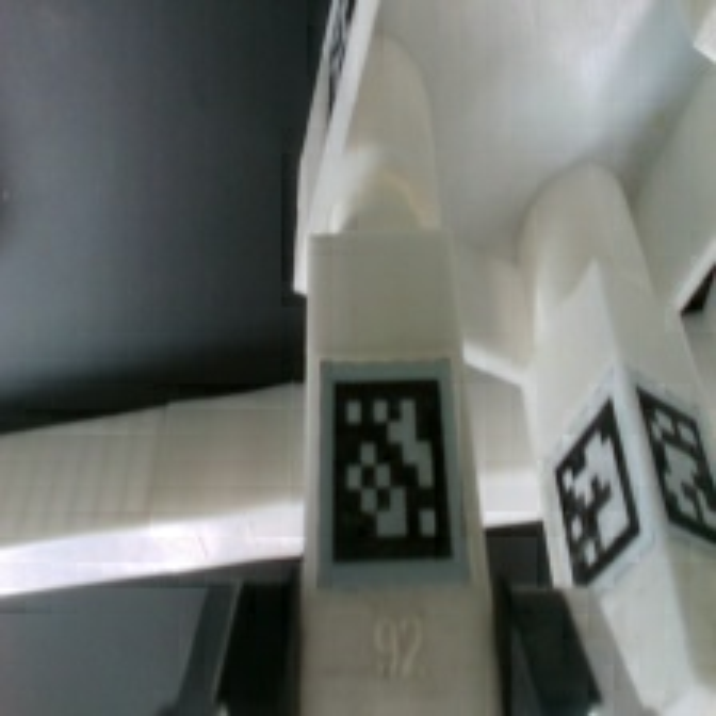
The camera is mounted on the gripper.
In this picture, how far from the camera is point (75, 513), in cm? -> 18.7
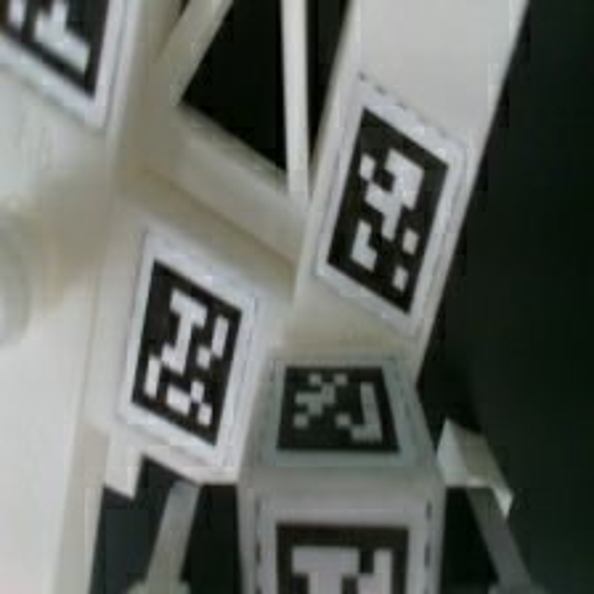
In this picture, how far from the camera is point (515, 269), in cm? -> 19.6
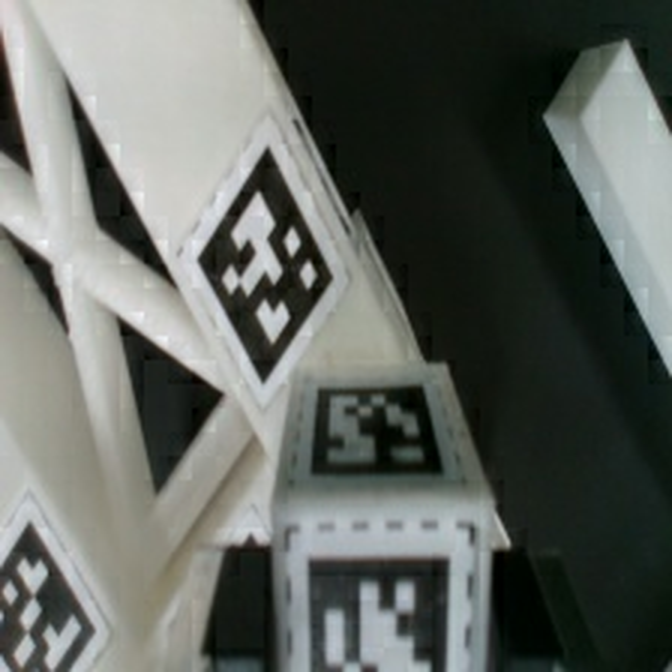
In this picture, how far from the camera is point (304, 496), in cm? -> 6.3
